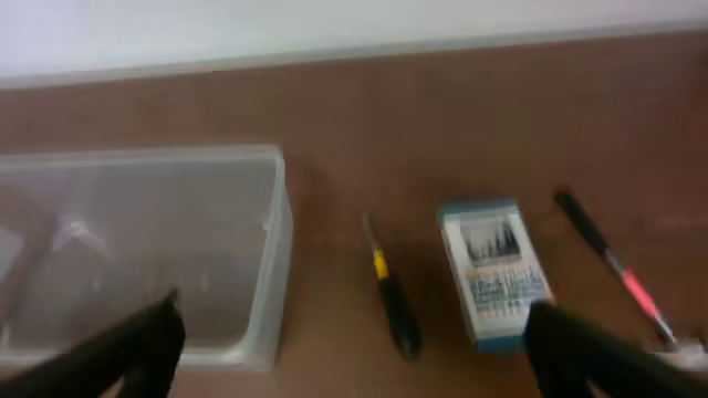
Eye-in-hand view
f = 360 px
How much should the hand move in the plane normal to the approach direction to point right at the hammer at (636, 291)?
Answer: 10.3 inches right and 5.6 inches down.
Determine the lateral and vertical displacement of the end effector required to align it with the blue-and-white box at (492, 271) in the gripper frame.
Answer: 5.0 inches right and 4.9 inches down.
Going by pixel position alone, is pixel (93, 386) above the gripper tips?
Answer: No.
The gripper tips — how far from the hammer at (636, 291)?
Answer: Approx. 13.9 inches.
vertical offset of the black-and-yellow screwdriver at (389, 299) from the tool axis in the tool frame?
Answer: 6.0 inches down.
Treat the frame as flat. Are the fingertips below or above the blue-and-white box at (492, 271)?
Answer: Below.
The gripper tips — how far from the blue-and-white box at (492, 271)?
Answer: Approx. 10.4 inches.
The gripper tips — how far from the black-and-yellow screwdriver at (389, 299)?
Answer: Approx. 9.8 inches.
